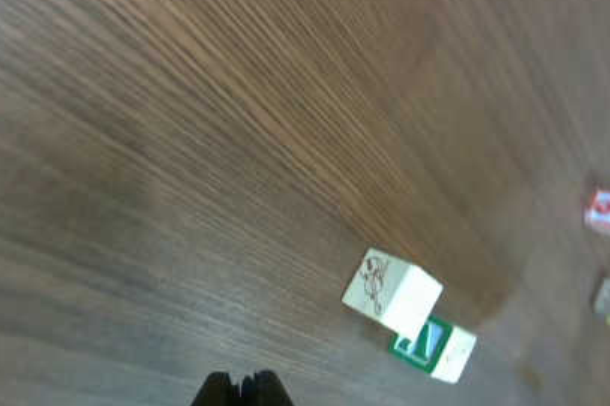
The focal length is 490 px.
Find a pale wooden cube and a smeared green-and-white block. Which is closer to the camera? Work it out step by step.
Pale wooden cube: pixel (391, 292), depth ≈ 21.8 cm
Smeared green-and-white block: pixel (435, 352), depth ≈ 25.2 cm
Comparison: 21.8 < 25.2
Answer: pale wooden cube
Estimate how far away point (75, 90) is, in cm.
14.3
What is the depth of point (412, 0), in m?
0.213
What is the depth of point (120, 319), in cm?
17.1
